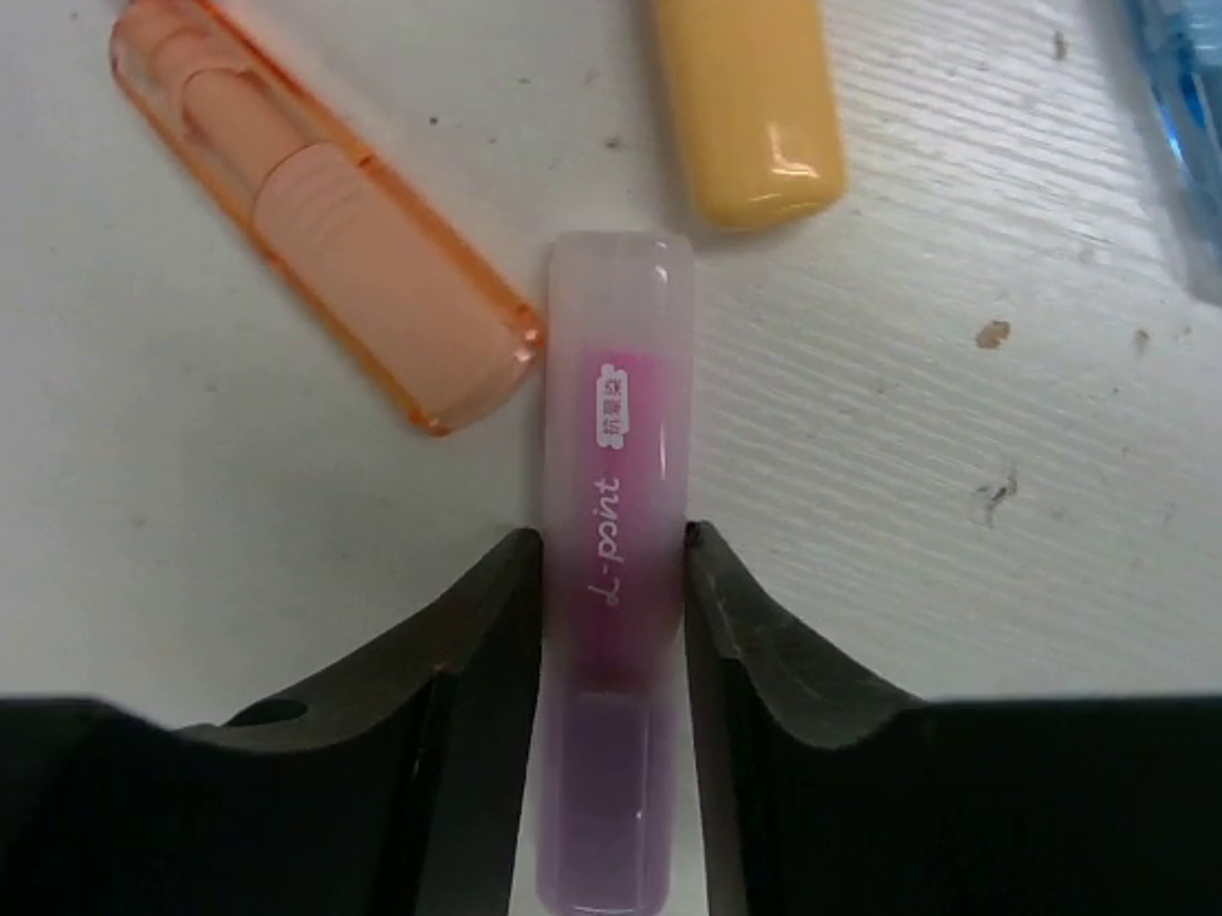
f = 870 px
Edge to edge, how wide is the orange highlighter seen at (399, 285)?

Approx. 2.4 cm.

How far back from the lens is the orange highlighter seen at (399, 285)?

Approx. 13.3 cm.

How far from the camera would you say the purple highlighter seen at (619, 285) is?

Approx. 13.5 cm.

